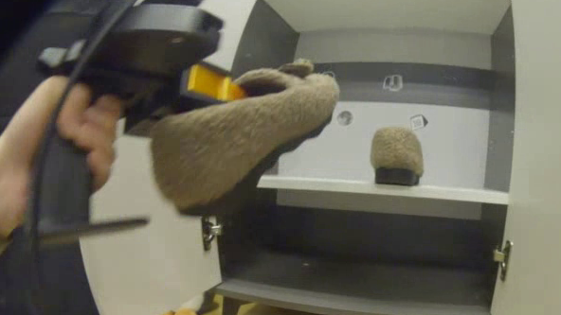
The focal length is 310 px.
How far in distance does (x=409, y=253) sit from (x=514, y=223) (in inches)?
12.95

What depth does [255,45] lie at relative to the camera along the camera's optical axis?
61.2 centimetres

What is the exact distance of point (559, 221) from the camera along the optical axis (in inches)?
6.50

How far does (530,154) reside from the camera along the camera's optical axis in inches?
9.87

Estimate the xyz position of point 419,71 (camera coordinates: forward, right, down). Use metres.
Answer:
(0.628, 0.291, -0.240)

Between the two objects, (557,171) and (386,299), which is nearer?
(557,171)

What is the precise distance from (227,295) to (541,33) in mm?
625

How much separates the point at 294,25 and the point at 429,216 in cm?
63.4

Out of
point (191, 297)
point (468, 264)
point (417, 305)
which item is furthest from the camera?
point (468, 264)

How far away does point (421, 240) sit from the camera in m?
0.55

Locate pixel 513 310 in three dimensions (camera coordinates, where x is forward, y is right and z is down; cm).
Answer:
(21.3, 24.1, 18.5)

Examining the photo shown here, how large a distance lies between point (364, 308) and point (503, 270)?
214mm

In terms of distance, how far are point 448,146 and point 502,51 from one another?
26.7cm

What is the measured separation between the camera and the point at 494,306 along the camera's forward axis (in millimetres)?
272

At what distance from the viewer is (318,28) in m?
0.74

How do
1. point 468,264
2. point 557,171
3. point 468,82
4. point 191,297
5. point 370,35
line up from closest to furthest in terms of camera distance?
1. point 557,171
2. point 191,297
3. point 468,264
4. point 468,82
5. point 370,35

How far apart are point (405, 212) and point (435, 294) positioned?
8.69 inches

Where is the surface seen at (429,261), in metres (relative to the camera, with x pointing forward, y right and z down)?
(0.538, 0.304, 0.245)

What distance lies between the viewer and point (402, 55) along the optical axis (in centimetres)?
65.1

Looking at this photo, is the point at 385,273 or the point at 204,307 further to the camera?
the point at 204,307

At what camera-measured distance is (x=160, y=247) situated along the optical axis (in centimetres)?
39.2

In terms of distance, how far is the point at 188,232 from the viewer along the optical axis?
44.7 cm

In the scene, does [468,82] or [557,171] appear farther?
[468,82]
